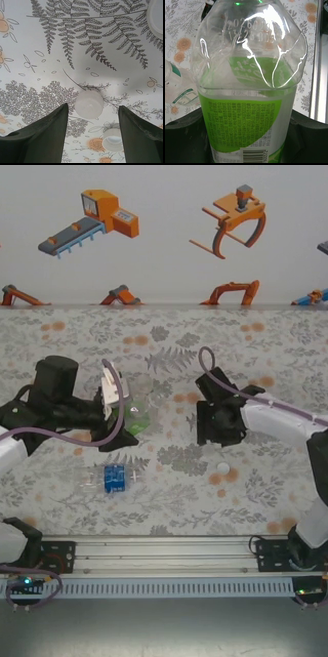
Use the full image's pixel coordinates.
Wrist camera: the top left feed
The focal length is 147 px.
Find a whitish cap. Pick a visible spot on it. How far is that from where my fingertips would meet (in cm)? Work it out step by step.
Where the fingertips would meet: at (93, 107), depth ≈ 14.9 cm
Whitish cap: at (89, 104), depth ≈ 15.5 cm
Forward = object depth - fingertip depth = 15.5 - 14.9 = 0.6 cm
Right of the fingertips ≈ -0.4 cm
Down from the fingertips ≈ -0.2 cm
Straight-line distance = √(forward² + right² + down²) = √(0.6² + (-0.4)² + (-0.2)²) = 0.7 cm
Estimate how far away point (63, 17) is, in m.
0.127
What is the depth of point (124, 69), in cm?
14.6
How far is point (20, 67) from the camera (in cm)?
15.8
